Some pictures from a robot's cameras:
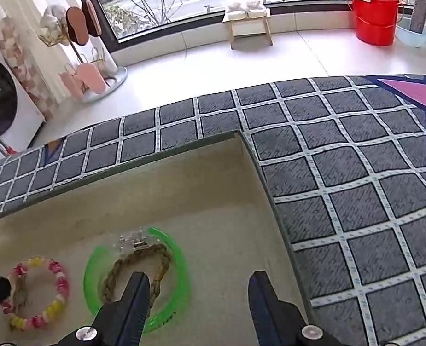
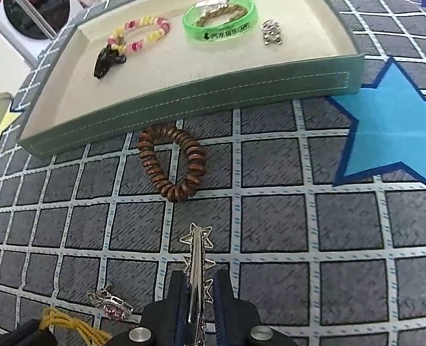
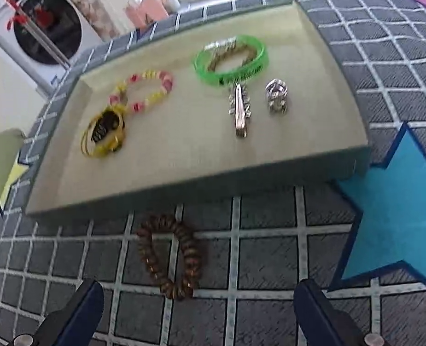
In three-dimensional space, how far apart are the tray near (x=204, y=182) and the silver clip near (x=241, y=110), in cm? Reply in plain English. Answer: Estimated: 7.8 centimeters.
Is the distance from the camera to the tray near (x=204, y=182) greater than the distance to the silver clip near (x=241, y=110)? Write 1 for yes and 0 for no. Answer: 0
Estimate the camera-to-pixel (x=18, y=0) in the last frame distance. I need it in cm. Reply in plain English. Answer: Roughly 103.4 centimeters.
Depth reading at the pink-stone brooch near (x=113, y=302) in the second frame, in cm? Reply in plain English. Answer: Estimated at 13.9 centimeters.
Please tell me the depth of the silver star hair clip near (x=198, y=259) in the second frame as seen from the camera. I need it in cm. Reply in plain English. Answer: Approximately 12.4 centimeters.
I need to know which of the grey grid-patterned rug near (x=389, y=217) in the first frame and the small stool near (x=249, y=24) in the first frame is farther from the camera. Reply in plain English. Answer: The small stool is the farther one.
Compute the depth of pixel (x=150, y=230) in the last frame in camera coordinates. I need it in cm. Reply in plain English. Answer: Somewhere near 18.6 centimeters.
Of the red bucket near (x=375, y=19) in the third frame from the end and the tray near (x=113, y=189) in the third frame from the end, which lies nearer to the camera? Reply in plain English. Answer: The tray, I think.
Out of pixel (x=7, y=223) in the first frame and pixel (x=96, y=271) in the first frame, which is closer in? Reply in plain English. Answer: The closer one is pixel (x=96, y=271) in the first frame.
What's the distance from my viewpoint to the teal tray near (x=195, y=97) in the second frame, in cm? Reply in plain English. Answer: Close to 18.7 centimeters.
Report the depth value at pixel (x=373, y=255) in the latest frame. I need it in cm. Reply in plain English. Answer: Roughly 14.2 centimeters.
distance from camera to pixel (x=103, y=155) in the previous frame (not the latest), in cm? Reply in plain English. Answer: Maybe 21.6 centimeters.
